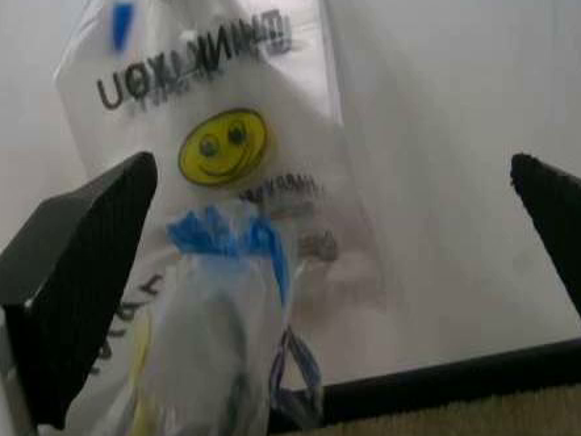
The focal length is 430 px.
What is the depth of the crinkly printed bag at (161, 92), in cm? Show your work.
Real size ≈ 30.8 cm
Edge pixels: (66, 113), (331, 57)
Size in the image = √((331 - 66)² + (113 - 57)²) = 271 px
Depth = focal length × real size / size in the image = 430 × 30.8 / 271 = 48.9 cm
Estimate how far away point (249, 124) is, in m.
0.50
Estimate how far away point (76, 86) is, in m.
0.49
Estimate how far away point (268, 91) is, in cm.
47.1
